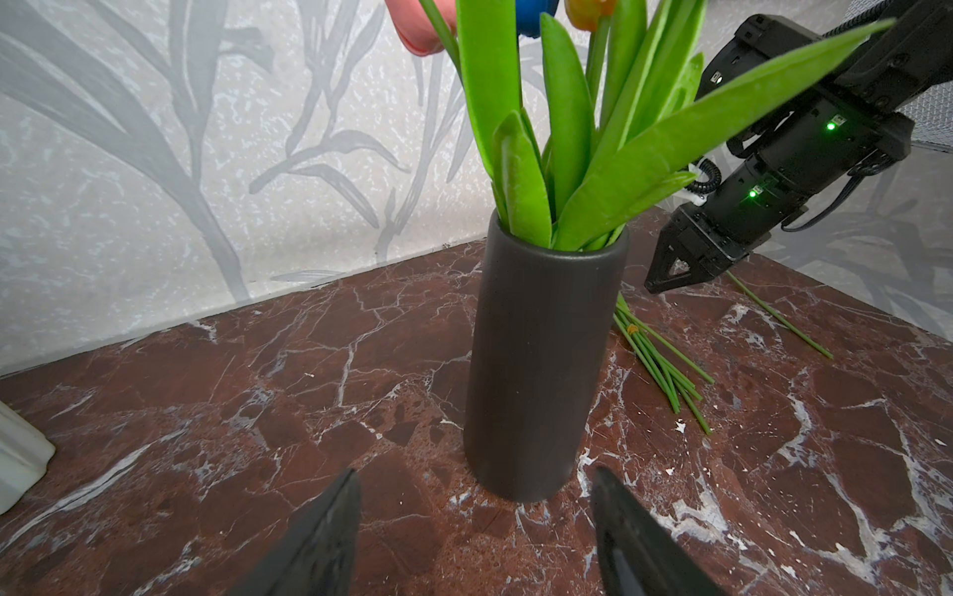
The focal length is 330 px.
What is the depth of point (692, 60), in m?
0.147
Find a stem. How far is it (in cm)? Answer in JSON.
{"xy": [736, 280], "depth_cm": 50.9}
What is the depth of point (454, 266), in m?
0.526
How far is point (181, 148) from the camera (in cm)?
37.3
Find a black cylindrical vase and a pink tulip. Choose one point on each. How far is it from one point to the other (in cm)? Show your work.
Black cylindrical vase: pixel (547, 292), depth: about 16.1 cm
Pink tulip: pixel (415, 42), depth: about 13.3 cm
Difference in the image plane: about 11.0 cm
Depth difference = 16.1 - 13.3 = 2.8 cm
Straight-line distance = sqrt(difference in the image plane^2 + depth difference^2) = sqrt(11.0^2 + 2.8^2) = 11.4 cm
